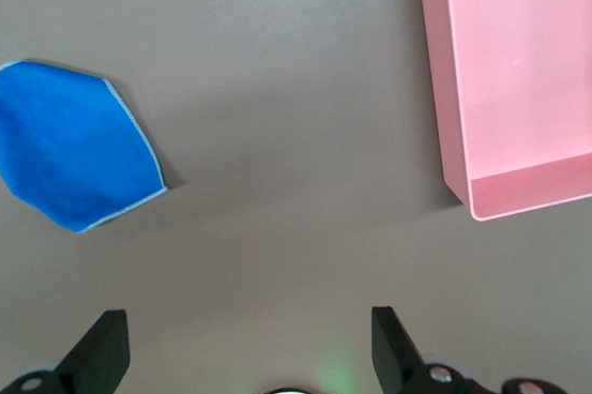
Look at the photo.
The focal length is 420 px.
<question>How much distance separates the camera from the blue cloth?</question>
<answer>55.6 centimeters</answer>
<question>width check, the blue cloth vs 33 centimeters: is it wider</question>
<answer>no</answer>
